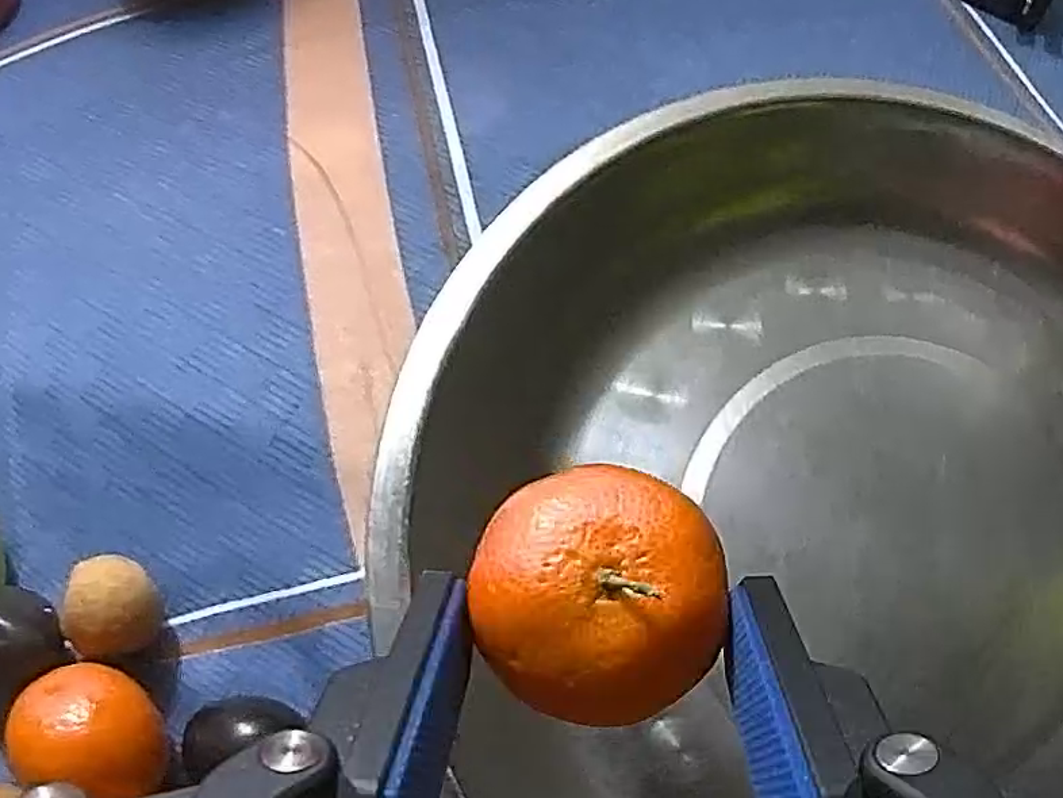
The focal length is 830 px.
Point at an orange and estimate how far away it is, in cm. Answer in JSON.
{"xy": [599, 610], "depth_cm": 10.8}
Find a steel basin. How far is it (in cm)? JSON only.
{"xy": [923, 355], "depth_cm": 20.8}
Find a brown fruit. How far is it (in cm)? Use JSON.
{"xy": [111, 605], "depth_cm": 15.3}
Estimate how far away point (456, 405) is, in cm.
16.7
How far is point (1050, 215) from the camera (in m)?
0.207
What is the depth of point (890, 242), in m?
0.218
